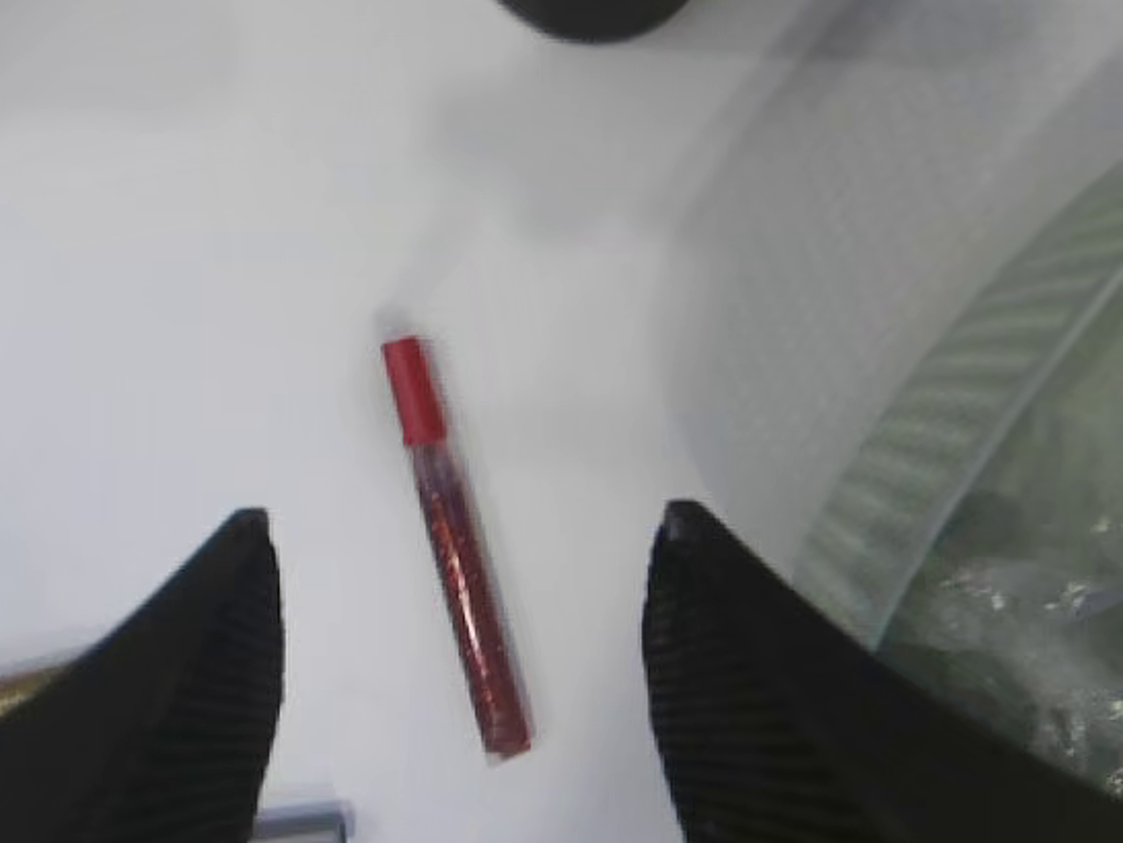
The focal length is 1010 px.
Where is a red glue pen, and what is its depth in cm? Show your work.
Position in the image: (455, 547)
Edge pixels: (403, 340), (510, 754)
Size in pixels = √((510 - 403)² + (754 - 340)²) = 428 px
True size ≈ 12.6 cm
Depth = focal length · true size / size in pixels = 1010 · 12.6 / 428 = 29.7 cm
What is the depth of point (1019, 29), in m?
0.316
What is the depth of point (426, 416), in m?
0.298
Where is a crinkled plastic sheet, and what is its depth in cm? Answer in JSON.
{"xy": [1021, 630], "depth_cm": 27.1}
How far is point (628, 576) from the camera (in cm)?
31.0
